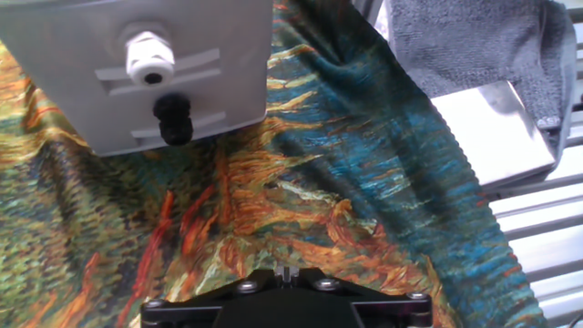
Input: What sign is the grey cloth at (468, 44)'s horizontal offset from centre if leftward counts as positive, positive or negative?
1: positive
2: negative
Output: 2
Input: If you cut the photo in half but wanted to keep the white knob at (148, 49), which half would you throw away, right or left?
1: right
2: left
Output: 1
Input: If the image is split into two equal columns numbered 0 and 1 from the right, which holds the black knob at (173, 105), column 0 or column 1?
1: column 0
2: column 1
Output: 2
